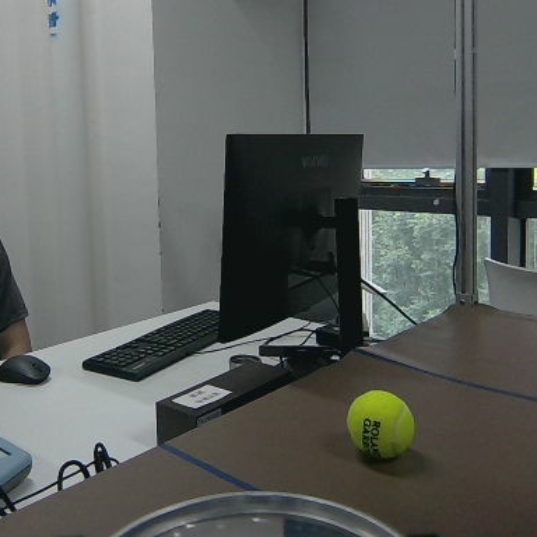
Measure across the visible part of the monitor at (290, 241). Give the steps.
Actual size ≈ 31.6 cm
Edges: (290, 134), (290, 315)
Apparent size = 315 - 134 = 181 px
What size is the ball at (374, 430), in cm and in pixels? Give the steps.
Actual size ≈ 6.7 cm
Edges: (358, 447), (403, 402)
Apparent size = √((403 - 358)² + (447 - 402)²) = 64 px
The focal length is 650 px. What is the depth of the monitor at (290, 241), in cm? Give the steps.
Distance = focal length · actual size / apparent size = 650 · 31.6 / 181 = 113.5 cm
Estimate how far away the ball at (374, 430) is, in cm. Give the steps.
Distance = focal length · actual size / apparent size = 650 · 6.7 / 64 = 68.0 cm
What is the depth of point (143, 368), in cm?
122.3
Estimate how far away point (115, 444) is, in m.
0.948
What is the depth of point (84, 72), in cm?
248.1
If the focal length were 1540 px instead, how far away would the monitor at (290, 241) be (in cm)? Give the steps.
Distance = focal length · actual size / apparent size = 1540 · 31.6 / 181 = 268.9 cm
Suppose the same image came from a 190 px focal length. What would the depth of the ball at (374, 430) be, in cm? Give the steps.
Distance = focal length · actual size / apparent size = 190 · 6.7 / 64 = 19.9 cm
